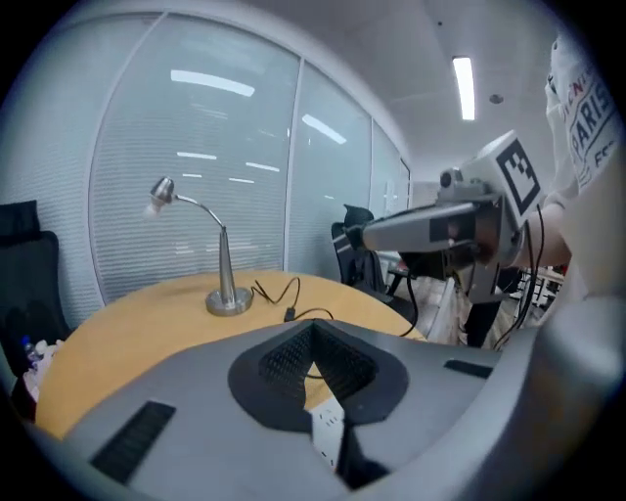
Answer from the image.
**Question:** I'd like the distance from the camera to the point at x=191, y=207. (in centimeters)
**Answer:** 56.5 centimeters

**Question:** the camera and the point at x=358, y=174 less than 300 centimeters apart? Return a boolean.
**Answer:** true

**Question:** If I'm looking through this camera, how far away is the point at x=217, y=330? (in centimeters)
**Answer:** 30.4 centimeters

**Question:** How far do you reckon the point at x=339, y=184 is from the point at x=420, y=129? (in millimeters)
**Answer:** 2815 millimeters

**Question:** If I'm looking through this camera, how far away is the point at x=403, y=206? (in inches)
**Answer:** 103.9 inches

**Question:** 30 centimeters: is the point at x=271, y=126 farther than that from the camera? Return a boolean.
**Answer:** true

